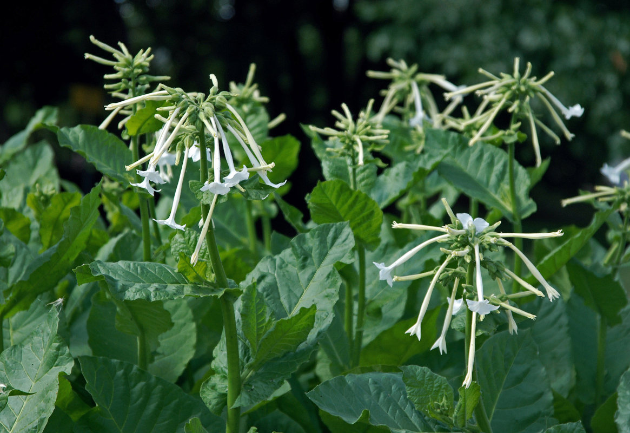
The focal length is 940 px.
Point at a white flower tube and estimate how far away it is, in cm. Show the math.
Position in the image: (426, 301)
Edges: (412, 334), (446, 256)
Apparent size = sqrt((446 - 412)^2 + (334 - 256)^2) = 85 px
Physical size ≈ 8.0 cm
Depth = focal length * physical size / apparent size = 940 * 8.0 / 85 = 88.5 cm
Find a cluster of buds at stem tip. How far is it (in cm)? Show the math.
Position in the image: (462, 253)
Edges: (374, 262), (557, 291)
Apparent size = sqrt((557 - 374)^2 + (291 - 262)^2) = 185 px
Physical size ≈ 16.7 cm
Depth = focal length * physical size / apparent size = 940 * 16.7 / 185 = 84.9 cm
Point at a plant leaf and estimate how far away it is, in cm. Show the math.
Position in the image: (144, 280)
Edges: (77, 270), (232, 290)
Apparent size = sqrt((232 - 77)^2 + (290 - 270)^2) = 156 px
Physical size ≈ 14.6 cm
Depth = focal length * physical size / apparent size = 940 * 14.6 / 156 = 88.0 cm
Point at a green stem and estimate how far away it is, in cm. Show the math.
Position in the image: (514, 211)
Edges: (511, 142), (518, 288)
Apparent size = sqrt((518 - 511)^2 + (288 - 142)^2) = 146 px
Physical size ≈ 17.6 cm
Depth = focal length * physical size / apparent size = 940 * 17.6 / 146 = 113.3 cm
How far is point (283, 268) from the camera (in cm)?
100.4
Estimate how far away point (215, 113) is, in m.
0.870
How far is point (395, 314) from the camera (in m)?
1.143
